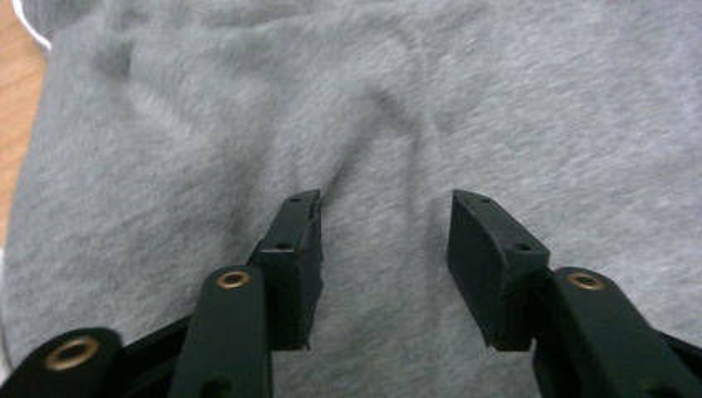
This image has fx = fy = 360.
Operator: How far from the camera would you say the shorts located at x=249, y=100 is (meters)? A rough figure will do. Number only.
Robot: 0.12
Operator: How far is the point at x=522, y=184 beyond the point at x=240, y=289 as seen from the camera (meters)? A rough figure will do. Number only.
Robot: 0.04
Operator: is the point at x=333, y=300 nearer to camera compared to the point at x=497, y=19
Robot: Yes.
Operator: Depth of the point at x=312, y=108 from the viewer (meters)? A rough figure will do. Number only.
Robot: 0.12
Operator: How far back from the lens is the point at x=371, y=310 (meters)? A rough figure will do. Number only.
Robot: 0.09
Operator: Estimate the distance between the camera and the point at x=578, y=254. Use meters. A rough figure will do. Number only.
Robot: 0.10
